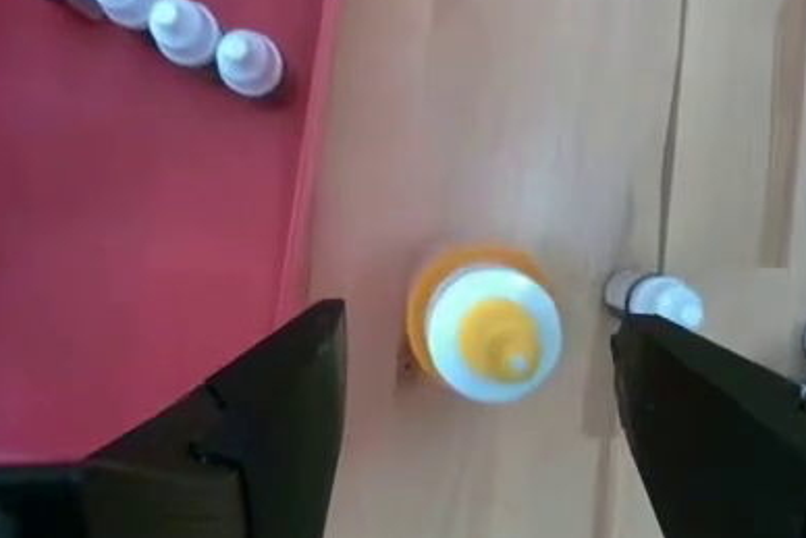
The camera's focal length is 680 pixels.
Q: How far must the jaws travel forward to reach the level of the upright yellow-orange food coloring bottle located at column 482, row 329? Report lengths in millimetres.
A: 16 mm.
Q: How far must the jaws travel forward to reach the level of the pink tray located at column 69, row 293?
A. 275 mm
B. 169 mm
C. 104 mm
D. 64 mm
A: C.
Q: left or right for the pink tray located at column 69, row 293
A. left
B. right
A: A.
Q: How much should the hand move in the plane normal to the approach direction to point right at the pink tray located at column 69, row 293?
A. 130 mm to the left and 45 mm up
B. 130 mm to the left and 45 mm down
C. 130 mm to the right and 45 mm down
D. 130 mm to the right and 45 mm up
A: B.
